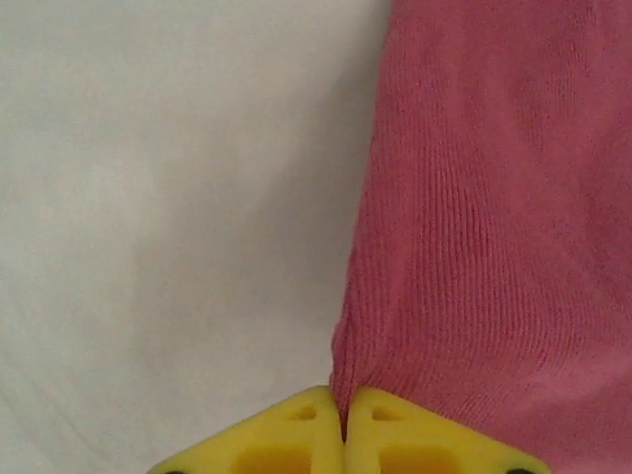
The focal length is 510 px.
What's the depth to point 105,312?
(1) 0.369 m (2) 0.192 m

(2) 0.192 m

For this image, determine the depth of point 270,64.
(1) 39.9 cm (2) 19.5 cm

(2) 19.5 cm

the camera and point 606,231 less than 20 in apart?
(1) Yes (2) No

(1) Yes

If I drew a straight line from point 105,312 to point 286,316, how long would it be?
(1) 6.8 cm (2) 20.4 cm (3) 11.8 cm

(1) 6.8 cm

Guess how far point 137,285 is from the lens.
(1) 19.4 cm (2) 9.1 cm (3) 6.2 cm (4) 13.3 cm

(1) 19.4 cm

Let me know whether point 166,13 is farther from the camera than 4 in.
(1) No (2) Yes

(2) Yes

